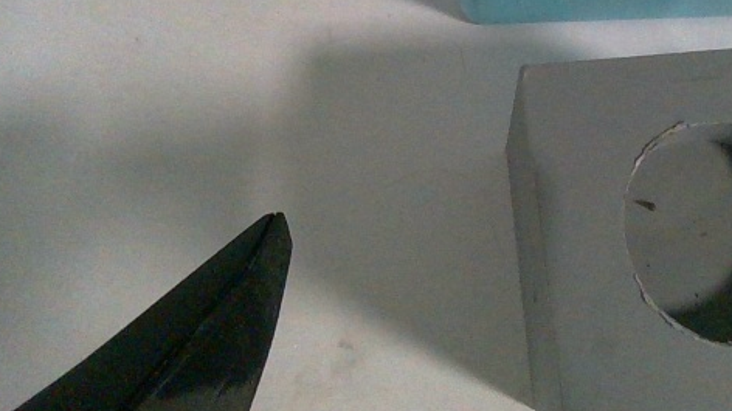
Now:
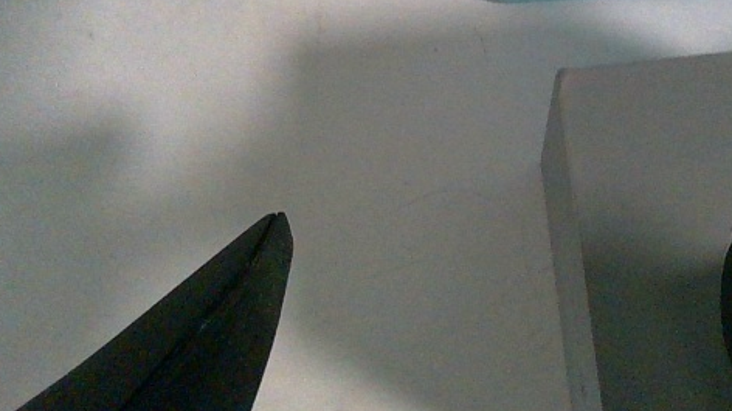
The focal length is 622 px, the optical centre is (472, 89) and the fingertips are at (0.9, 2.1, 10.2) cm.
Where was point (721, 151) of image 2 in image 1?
[626, 120]
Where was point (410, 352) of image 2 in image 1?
[400, 294]
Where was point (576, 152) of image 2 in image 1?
[530, 121]
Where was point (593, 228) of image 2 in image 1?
[540, 171]
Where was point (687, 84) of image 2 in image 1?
[608, 76]
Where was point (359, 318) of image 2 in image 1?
[358, 268]
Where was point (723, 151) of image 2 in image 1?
[627, 120]
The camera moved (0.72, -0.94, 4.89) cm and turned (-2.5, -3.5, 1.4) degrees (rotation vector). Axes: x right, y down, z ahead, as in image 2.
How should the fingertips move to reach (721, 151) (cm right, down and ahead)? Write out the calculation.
In image 1: (626, 120)
Lens distortion: small
Corrected for the turn = (626, 120) rotated by (2.5, 3.5, -1.4) degrees = (667, 89)
Disparity in y = 89 - 151 = -62 px
Pixels from centre = 89 - 89 = 0 px
Depth = (focal length * move down - pixels from centre * move ahead) / disparity = (622 * (-0.94) - 0 * 4.89) / (-62) = (-584.68 - 0) / (-62) = -584.68 / (-62) = 9.4 cm
Right of the camera = (x - centre x) * depth / focal length = (721 - 472) * 9.4 / 622 = 3.8 cm
Down from the camera = (y - centre y) * depth / focal length = (151 - 89) * 9.4 / 622 = 0.9 cm
From the fingertips = (right, down, depth) - fingertips = (3.8, 0.9, 9.4) - (0.9, 2.1, 10.2) = (2.9, -1.2, -0.8) cm
Between the fingers? maybe
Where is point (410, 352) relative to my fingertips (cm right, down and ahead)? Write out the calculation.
In image 1: (400, 294)
Lens distortion: small
Corrected for the turn = (400, 294) rotated by (2.5, 3.5, -1.4) degrees = (444, 265)
Disparity in y = 265 - 352 = -87 px
Pixels from centre = 265 - 89 = 176 px
Depth = (focal length * move down - pixels from centre * move ahead) / disparity = (622 * (-0.94) - 176 * 4.89) / (-87) = (-584.68 - 860.64) / (-87) = -1445.32 / (-87) = 16.6 cm
Right of the camera = (x - centre x) * depth / focal length = (410 - 472) * 16.6 / 622 = -1.7 cm
Down from the camera = (y - centre y) * depth / focal length = (352 - 89) * 16.6 / 622 = 7.0 cm
From the fingertips = (right, down, depth) - fingertips = (-1.7, 7.0, 16.6) - (0.9, 2.1, 10.2) = (-2.6, 4.9, 6.4) cm
Between the fingers? no
